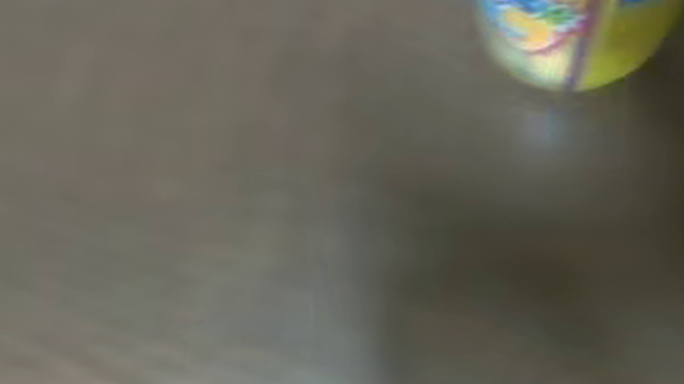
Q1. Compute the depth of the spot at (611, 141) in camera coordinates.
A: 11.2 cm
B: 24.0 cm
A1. B

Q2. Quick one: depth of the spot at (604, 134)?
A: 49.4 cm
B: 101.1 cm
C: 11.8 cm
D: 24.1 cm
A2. D

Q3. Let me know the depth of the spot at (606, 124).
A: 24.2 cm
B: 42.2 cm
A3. A

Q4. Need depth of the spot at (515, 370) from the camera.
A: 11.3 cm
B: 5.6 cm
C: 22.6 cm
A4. C

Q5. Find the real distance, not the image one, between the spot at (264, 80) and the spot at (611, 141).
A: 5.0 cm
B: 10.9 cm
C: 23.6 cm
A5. B

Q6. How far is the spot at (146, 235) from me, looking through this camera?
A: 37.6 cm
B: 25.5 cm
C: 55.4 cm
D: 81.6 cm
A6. B

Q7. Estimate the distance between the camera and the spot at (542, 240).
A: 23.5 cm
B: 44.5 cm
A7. A

